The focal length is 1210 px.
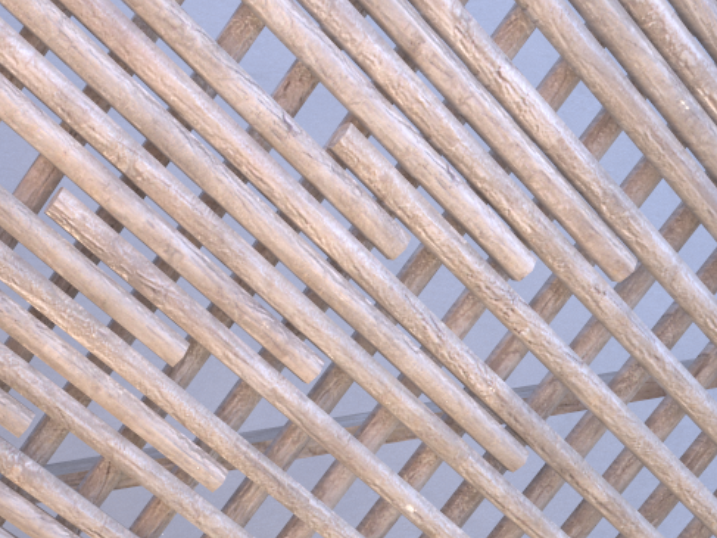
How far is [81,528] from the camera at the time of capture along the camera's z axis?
129 centimetres

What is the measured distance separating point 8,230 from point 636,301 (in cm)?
77

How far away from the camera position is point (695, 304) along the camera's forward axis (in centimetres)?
156

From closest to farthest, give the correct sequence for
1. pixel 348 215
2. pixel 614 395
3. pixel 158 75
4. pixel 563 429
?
pixel 158 75 → pixel 348 215 → pixel 614 395 → pixel 563 429

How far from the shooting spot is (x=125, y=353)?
130 centimetres

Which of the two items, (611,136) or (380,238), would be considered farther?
(611,136)

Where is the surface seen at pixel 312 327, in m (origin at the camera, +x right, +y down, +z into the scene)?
(-0.05, 0.06, 1.37)

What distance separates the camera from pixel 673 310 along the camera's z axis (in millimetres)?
1629

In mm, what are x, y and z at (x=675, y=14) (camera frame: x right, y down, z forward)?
(329, -246, 1512)

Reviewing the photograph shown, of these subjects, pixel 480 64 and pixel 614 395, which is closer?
pixel 480 64

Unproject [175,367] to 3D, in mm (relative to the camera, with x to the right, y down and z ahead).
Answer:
(-200, 103, 1383)

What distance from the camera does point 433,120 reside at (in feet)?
4.63

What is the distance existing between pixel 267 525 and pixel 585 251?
1431 millimetres

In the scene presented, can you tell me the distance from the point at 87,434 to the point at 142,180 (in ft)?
0.84

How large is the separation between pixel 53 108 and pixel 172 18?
0.46 ft

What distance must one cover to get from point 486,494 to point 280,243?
1.28 feet

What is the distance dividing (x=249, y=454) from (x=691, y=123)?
61 centimetres

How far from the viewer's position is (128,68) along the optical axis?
1308mm

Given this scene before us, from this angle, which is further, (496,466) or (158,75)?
(496,466)

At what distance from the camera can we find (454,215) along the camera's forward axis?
1.44m

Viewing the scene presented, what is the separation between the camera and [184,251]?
1315mm

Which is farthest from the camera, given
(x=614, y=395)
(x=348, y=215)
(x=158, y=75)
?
(x=614, y=395)

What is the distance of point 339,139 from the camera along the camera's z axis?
1.38 metres
